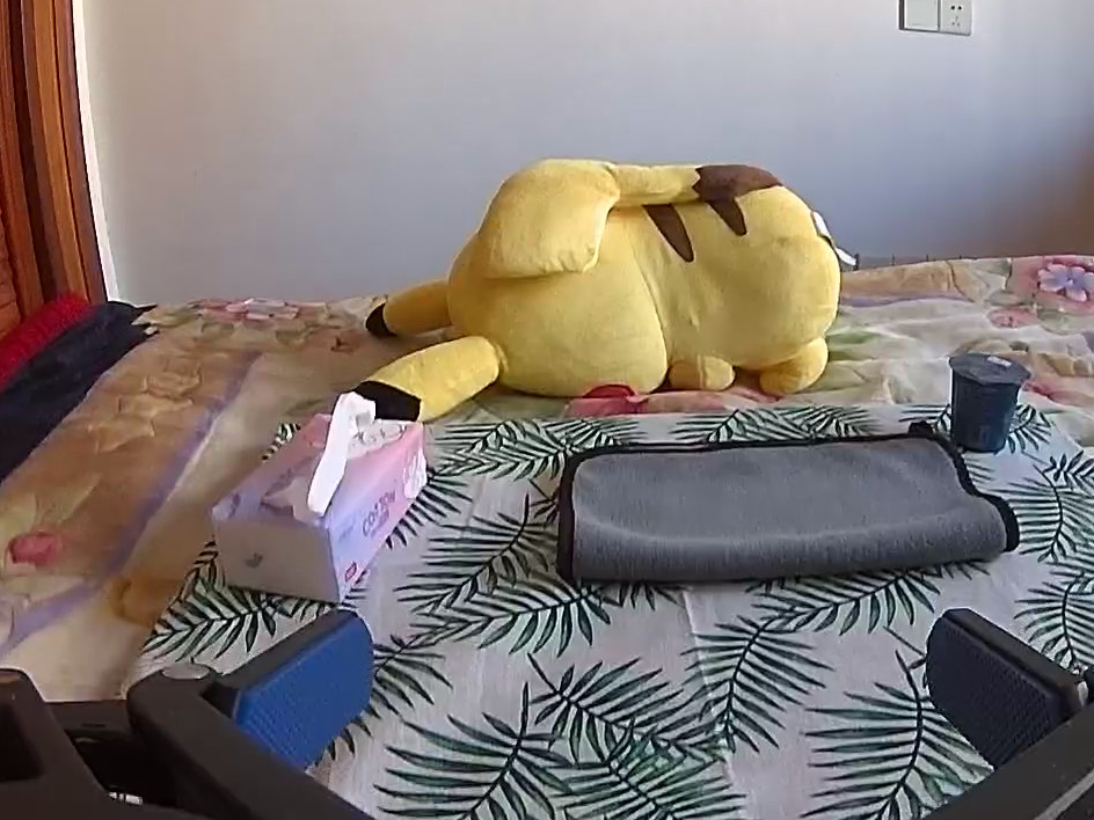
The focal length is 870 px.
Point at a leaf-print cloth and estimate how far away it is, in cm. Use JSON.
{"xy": [541, 716], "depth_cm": 38.0}
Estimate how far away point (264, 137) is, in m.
1.56
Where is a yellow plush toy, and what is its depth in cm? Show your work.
Location: (644, 277)
Opposite edges: (588, 161), (604, 385)
Apparent span = sqrt((604 - 588)**2 + (385 - 161)**2) = 225 px
Physical span ~ 20.3 cm
Distance from the camera = focal length * physical span / apparent span = 870 * 20.3 / 225 = 78.5 cm
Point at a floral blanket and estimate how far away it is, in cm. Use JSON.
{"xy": [58, 579], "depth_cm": 45.9}
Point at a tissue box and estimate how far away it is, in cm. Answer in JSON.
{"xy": [271, 543], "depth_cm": 44.5}
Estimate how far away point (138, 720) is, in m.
0.08
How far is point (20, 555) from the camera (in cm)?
46.4
